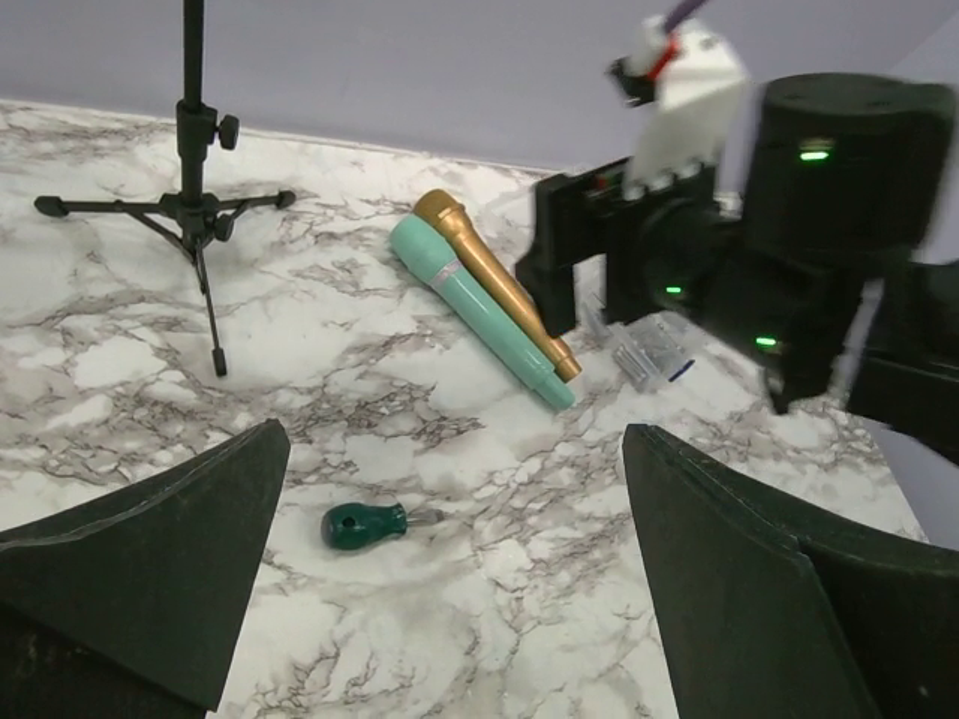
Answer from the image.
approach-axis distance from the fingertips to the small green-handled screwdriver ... 4 inches
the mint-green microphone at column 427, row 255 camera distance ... 22 inches
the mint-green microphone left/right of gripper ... Left
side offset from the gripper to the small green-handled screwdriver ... Left by 3 inches
